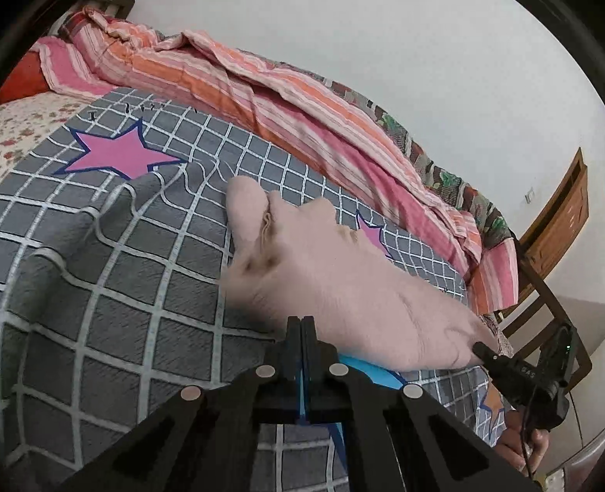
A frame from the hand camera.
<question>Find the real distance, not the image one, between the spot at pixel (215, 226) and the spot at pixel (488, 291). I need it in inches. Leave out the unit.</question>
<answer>30.3</answer>
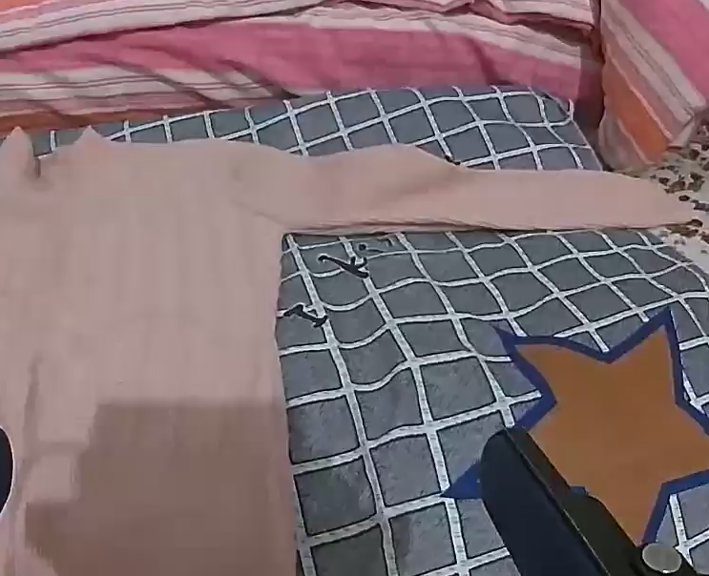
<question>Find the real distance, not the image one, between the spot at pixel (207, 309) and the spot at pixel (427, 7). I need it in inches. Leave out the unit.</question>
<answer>16.4</answer>
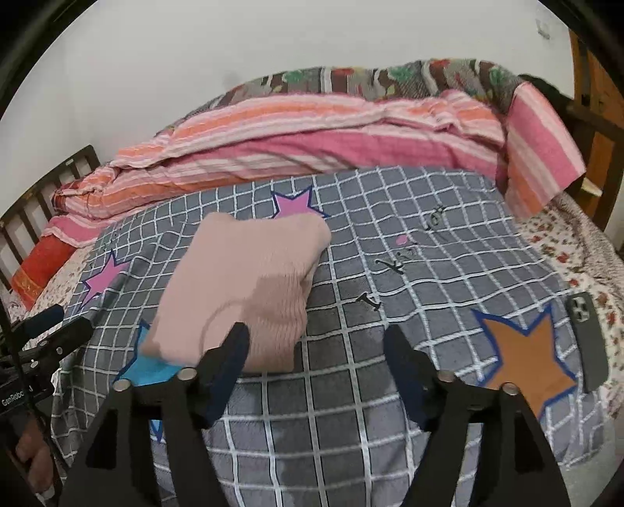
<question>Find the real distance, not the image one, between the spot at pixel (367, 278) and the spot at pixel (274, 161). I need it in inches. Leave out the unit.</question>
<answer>13.4</answer>
